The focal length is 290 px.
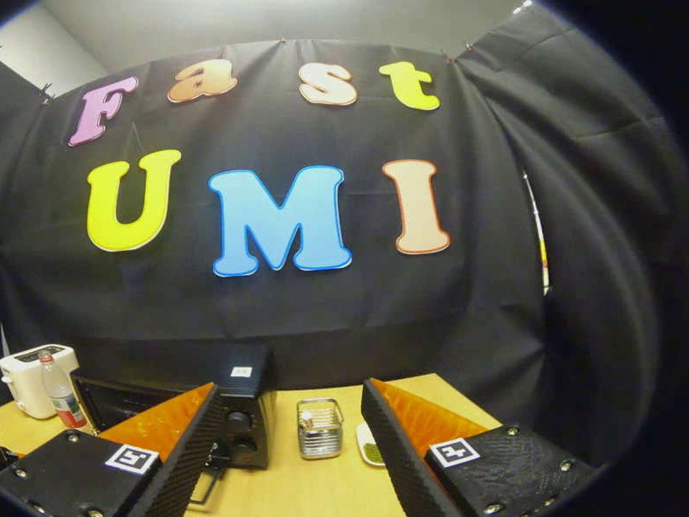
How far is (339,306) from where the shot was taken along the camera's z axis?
2.221 feet

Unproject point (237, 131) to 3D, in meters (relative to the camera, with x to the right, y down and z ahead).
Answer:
(-0.279, -0.413, 0.673)

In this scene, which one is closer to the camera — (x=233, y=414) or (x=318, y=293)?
(x=233, y=414)

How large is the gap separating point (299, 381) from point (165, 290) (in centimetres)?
43.2

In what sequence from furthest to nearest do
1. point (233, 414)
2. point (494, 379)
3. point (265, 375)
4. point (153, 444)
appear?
point (494, 379)
point (265, 375)
point (233, 414)
point (153, 444)

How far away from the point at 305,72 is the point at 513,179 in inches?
32.01

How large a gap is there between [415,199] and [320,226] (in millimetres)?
285

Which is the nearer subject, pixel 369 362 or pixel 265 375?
pixel 265 375

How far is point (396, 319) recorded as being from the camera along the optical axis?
27.68 inches

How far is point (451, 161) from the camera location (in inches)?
31.74

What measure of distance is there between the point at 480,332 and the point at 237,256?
0.719m

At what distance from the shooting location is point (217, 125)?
2.171ft

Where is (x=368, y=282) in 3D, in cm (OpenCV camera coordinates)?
(6.0, 6.7, 69.9)

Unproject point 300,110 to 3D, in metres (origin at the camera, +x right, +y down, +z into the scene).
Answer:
(-0.105, -0.503, 0.725)

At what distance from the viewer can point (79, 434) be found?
0.139 feet

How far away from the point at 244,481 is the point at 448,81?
1.481 meters

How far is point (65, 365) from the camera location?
31.2 centimetres

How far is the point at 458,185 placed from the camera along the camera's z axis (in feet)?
2.616

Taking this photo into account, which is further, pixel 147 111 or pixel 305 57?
pixel 305 57

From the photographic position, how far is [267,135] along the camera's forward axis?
2.265ft

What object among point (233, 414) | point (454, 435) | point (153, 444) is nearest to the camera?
point (153, 444)

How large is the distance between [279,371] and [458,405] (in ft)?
1.429

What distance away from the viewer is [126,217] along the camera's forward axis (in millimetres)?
576
